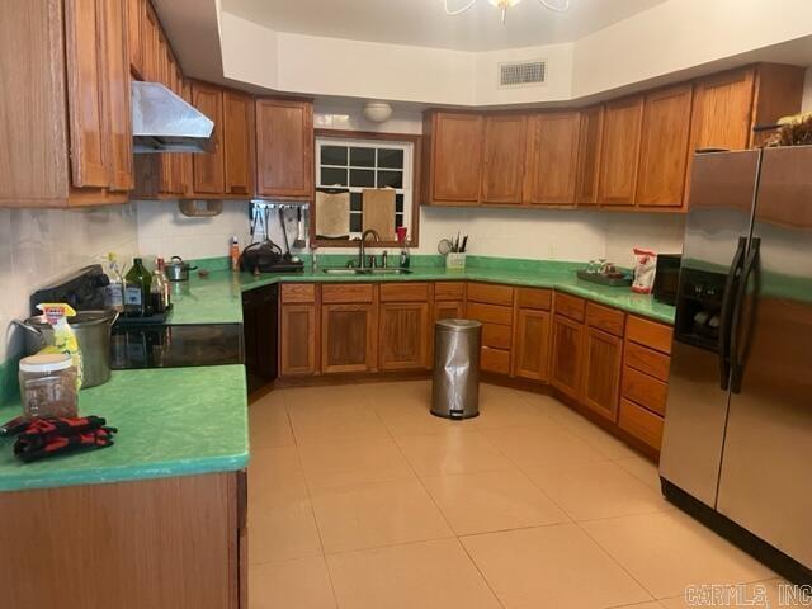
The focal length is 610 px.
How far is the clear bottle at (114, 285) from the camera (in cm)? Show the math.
Endpoints: (112, 252), (118, 312)
Real size ≈ 30.5 cm
Size in pixels = sqrt((118 - 112)^2 + (312 - 252)^2) = 60 px
Depth = focal length * real size / size in pixels = 610 * 30.5 / 60 = 310.1 cm
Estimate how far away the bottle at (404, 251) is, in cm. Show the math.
Endpoints: (406, 237), (404, 269)
Real size ≈ 29.0 cm
Size in pixels = sqrt((406 - 404)^2 + (269 - 237)^2) = 32 px
Depth = focal length * real size / size in pixels = 610 * 29.0 / 32 = 552.8 cm
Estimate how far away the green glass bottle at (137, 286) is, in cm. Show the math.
Endpoints: (138, 257), (137, 315)
Real size ≈ 29.6 cm
Size in pixels = sqrt((138 - 137)^2 + (315 - 257)^2) = 58 px
Depth = focal length * real size / size in pixels = 610 * 29.6 / 58 = 311.3 cm
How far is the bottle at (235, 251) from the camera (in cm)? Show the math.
Endpoints: (235, 236), (235, 271)
Real size ≈ 27.6 cm
Size in pixels = 271 - 236 = 35 px
Depth = focal length * real size / size in pixels = 610 * 27.6 / 35 = 481.0 cm
